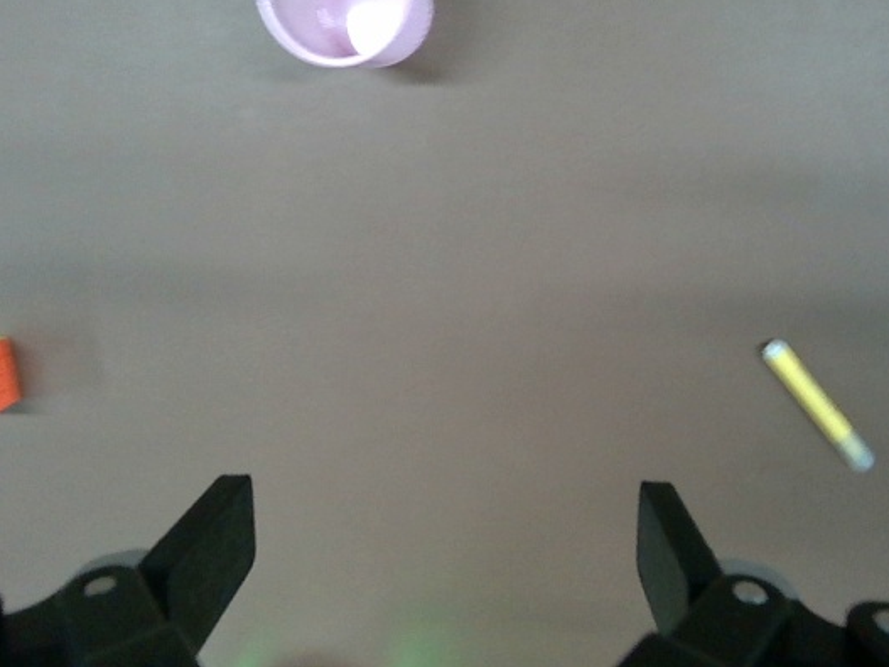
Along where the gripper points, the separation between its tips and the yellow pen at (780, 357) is 33.5 centimetres.
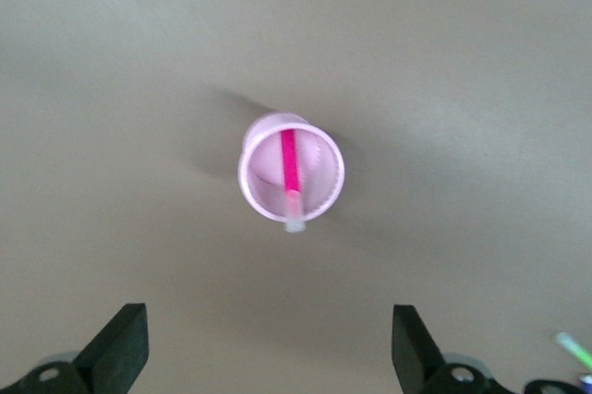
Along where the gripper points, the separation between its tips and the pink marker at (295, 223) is 20.0 centimetres.
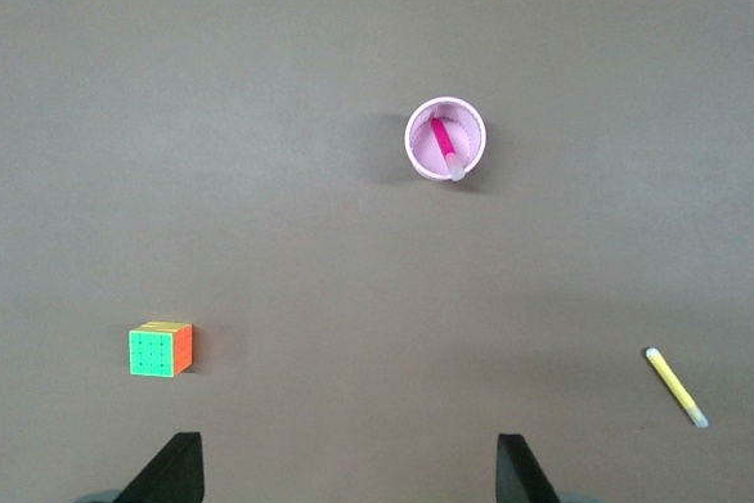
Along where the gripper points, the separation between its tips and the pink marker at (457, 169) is 40.6 centimetres.
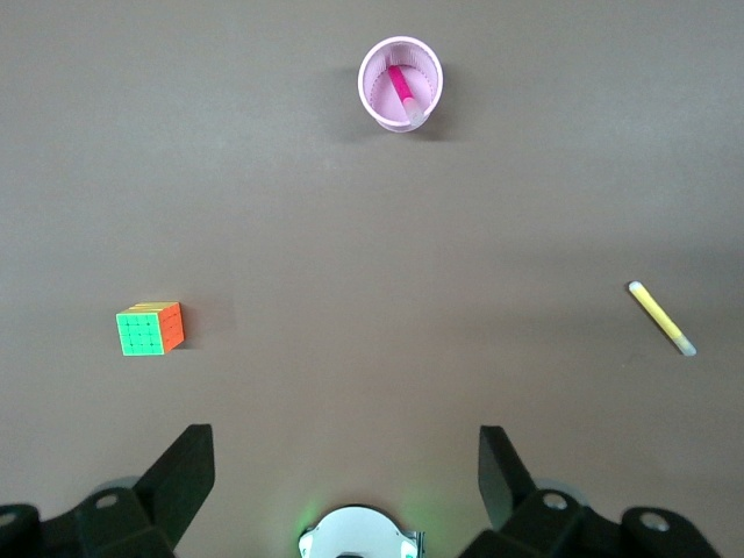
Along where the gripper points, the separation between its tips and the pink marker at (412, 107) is 33.5 centimetres.
